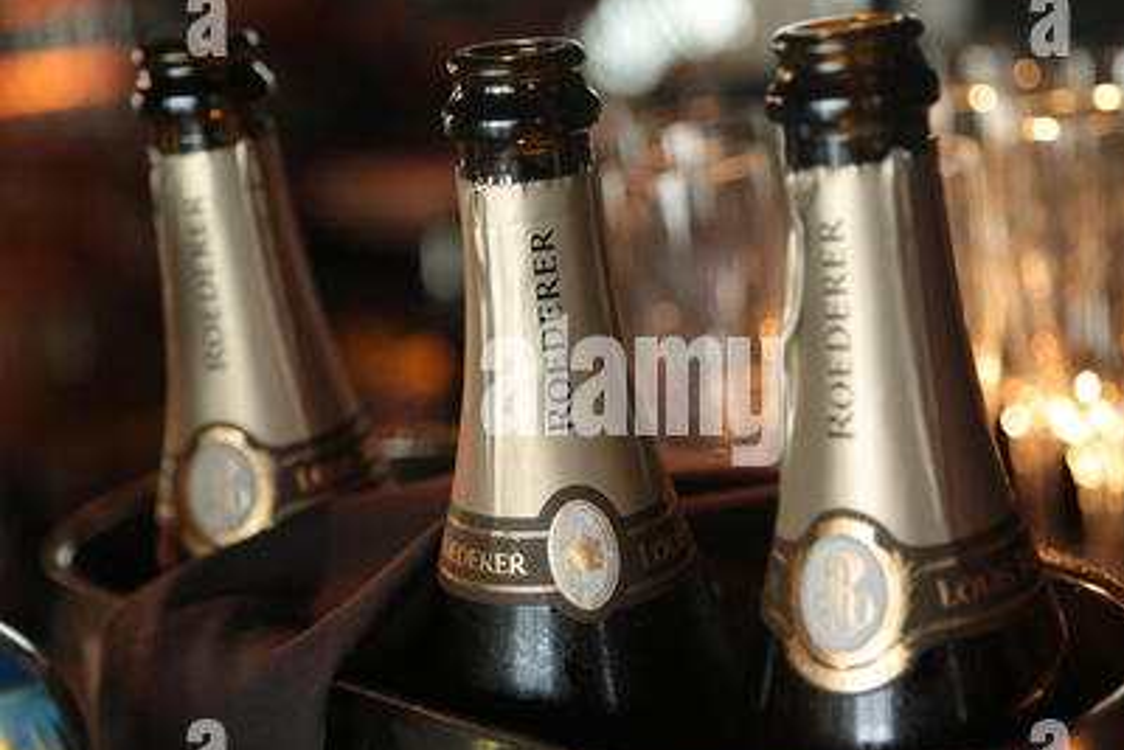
Q1. Find the depth of the champagne bottle at (886, 436). Answer in a sentence.
A1. I'd say 19.3 inches.

Q2. Can you tell how far the dark cloth napkin is from the camera? Tell me briefly.
A2. Somewhere near 19.8 inches.

